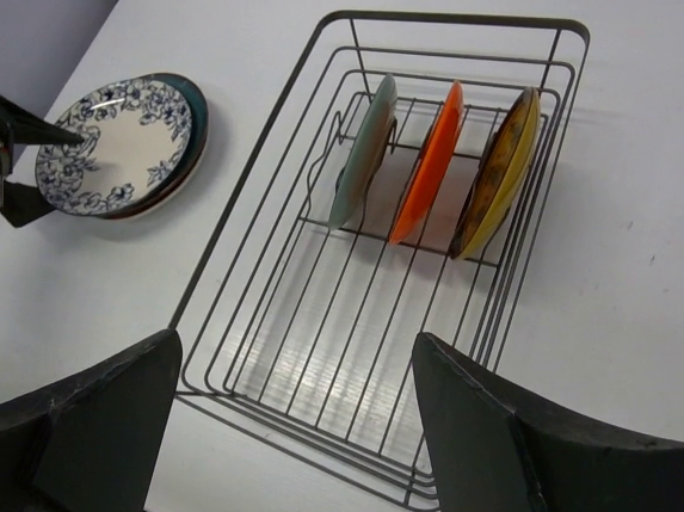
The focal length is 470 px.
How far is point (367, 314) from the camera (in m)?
0.458
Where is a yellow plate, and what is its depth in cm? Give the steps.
Pixel: (501, 172)
Edge pixels: (468, 256), (535, 89)
Apparent size = √((535 − 468)² + (256 − 89)²) = 180 px
Physical size ≈ 13.4 cm
Distance = focal length × physical size ÷ apparent size = 470 × 13.4 ÷ 180 = 35.0 cm
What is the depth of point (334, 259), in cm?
49.1
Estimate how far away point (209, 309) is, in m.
0.514
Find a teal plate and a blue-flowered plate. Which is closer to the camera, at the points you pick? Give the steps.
Teal plate: pixel (369, 146), depth ≈ 38.6 cm
Blue-flowered plate: pixel (133, 124), depth ≈ 61.5 cm
Depths: 38.6 < 61.5
Closer to the camera: teal plate
